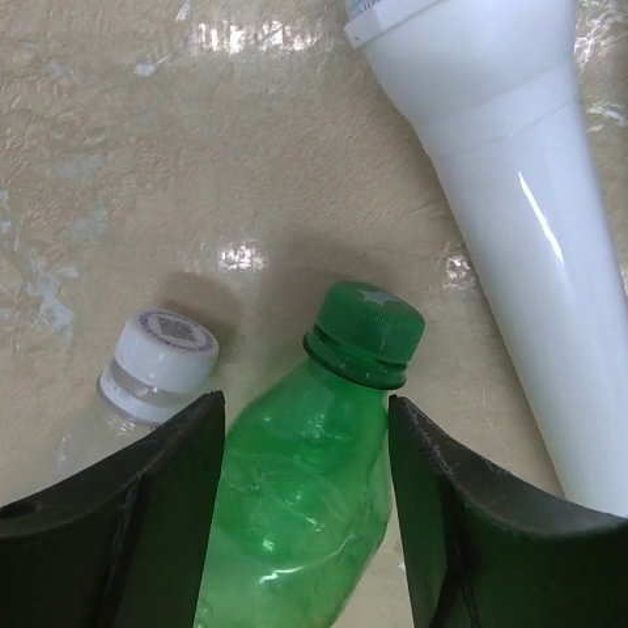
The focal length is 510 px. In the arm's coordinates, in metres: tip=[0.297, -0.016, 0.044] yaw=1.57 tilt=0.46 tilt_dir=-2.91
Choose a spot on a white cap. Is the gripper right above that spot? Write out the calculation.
White cap: pixel (165, 347)
Going straight down, the gripper lands at: (304, 402)
Gap right in the image ≈ -0.041 m
Gap up in the image ≈ 0.014 m
Image right, in the arm's axes = (cos(yaw), sin(yaw)) = (cos(1.57), sin(1.57)) = (0.001, 1.000)
Image up, in the arm's axes = (-sin(yaw), cos(yaw)) = (-1.000, 0.001)
Move = gap right × image right + gap up × image up = -0.041 × (0.001, 1.000) + 0.014 × (-1.000, 0.001) = (-0.014, -0.041) m
Goal = tip + move = (0.297, -0.016) + (-0.014, -0.041) = (0.283, -0.057) m
Length of the move = √((-0.014)² + (-0.041)²) = 0.043 m
Lined up (within 0.02 m)? 0.043 ≥ 0.02, so no
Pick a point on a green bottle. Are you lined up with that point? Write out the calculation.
Green bottle: pixel (298, 497)
Going straight down, the gripper lands at: (304, 402)
Gap right in the image ≈ 0.001 m
Gap up in the image ≈ -0.016 m
Image right, in the arm's axes = (cos(yaw), sin(yaw)) = (cos(1.57), sin(1.57)) = (0.001, 1.000)
Image up, in the arm's axes = (-sin(yaw), cos(yaw)) = (-1.000, 0.001)
Move = gap right × image right + gap up × image up = 0.001 × (0.001, 1.000) + (-0.016) × (-1.000, 0.001) = (0.016, 0.001) m
Goal = tip + move = (0.297, -0.016) + (0.016, 0.001) = (0.313, -0.015) m
Length of the move = √(0.016² + 0.001²) = 0.016 m
Lined up (within 0.02 m)? 0.016 < 0.02, so yes
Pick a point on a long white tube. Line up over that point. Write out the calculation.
Long white tube: pixel (534, 262)
Going straight down, the gripper lands at: (304, 402)
Gap right in the image ≈ 0.056 m
Gap up in the image ≈ 0.045 m
Image right, in the arm's axes = (cos(yaw), sin(yaw)) = (cos(1.57), sin(1.57)) = (0.001, 1.000)
Image up, in the arm's axes = (-sin(yaw), cos(yaw)) = (-1.000, 0.001)
Move = gap right × image right + gap up × image up = 0.056 × (0.001, 1.000) + 0.045 × (-1.000, 0.001) = (-0.045, 0.056) m
Goal = tip + move = (0.297, -0.016) + (-0.045, 0.056) = (0.252, 0.040) m
Length of the move = √((-0.045)² + 0.056²) = 0.072 m
Already lined up (within 0.02 m)? 0.072 ≥ 0.02, so no
